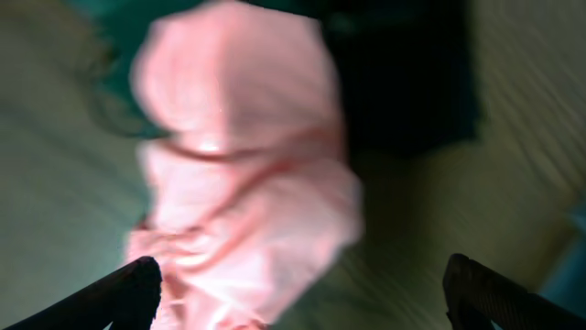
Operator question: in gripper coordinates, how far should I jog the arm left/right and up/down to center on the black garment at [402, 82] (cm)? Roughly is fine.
9 centimeters to the right and 3 centimeters up
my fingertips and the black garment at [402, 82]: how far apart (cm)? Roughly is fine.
20 centimeters
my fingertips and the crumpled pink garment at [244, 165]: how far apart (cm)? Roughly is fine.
10 centimeters
